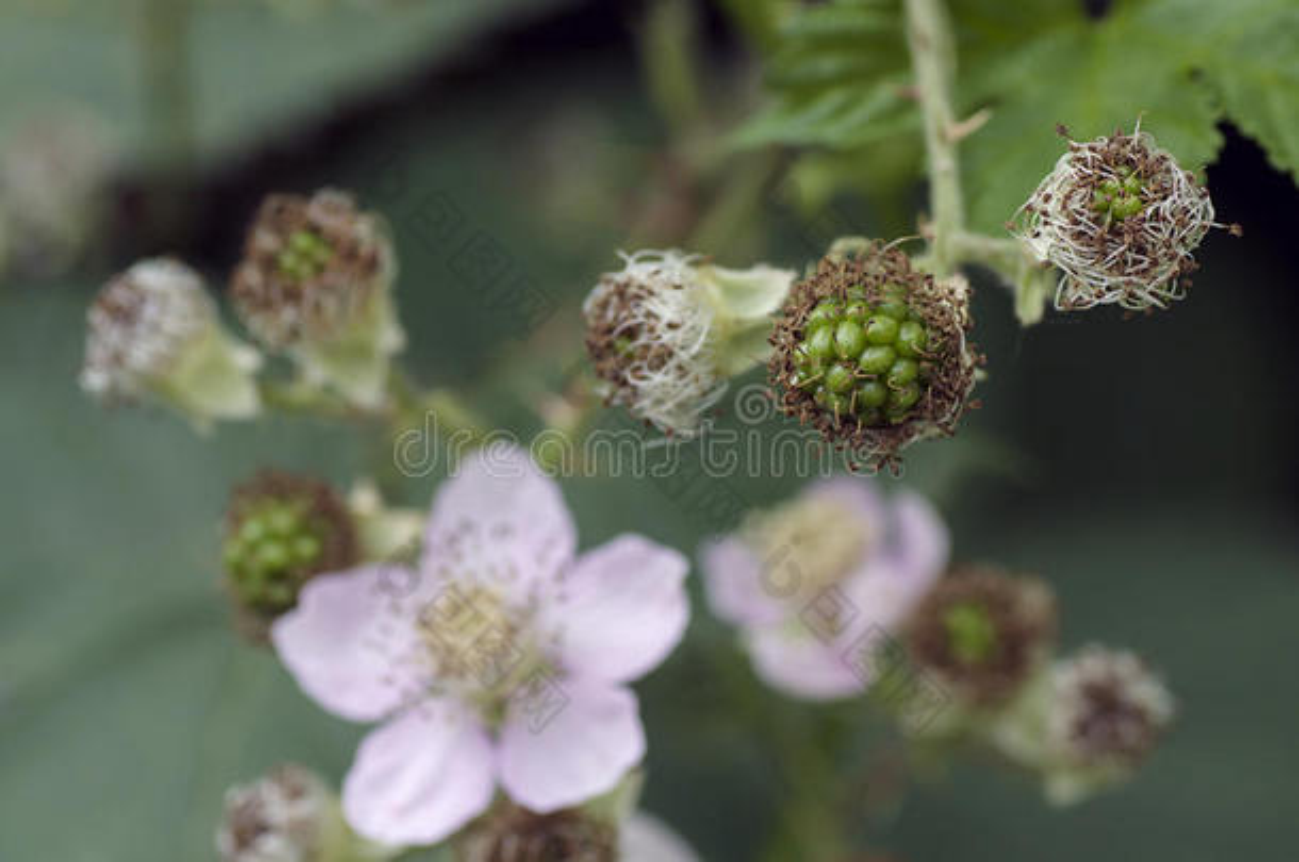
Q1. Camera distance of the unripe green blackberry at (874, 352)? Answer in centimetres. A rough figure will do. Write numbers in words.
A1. twelve centimetres

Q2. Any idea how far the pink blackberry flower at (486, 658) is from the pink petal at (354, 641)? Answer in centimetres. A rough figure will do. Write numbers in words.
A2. one centimetre

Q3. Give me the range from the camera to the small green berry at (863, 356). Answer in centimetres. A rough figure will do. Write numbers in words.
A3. twelve centimetres

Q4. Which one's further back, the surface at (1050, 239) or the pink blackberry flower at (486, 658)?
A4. the pink blackberry flower at (486, 658)

